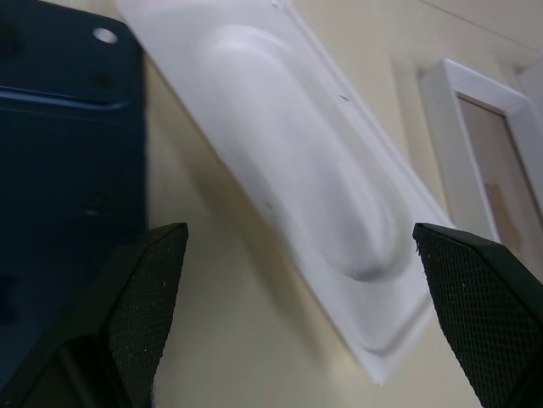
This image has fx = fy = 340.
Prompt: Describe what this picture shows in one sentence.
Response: A gripper with two black textured fingers is held over a pale surface with a long white molded piece, a dark blue flat object on the left and a white-framed item on the right.

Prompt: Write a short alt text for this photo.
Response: Gripper above a white molded piece

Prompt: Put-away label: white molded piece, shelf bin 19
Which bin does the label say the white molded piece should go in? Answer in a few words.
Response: Bin 19

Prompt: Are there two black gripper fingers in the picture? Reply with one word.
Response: Yes

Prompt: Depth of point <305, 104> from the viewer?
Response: 16.6 cm

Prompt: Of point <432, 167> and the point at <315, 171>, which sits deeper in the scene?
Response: point <432, 167>

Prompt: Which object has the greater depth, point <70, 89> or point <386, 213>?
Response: point <386, 213>

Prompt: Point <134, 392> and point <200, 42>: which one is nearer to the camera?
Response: point <134, 392>

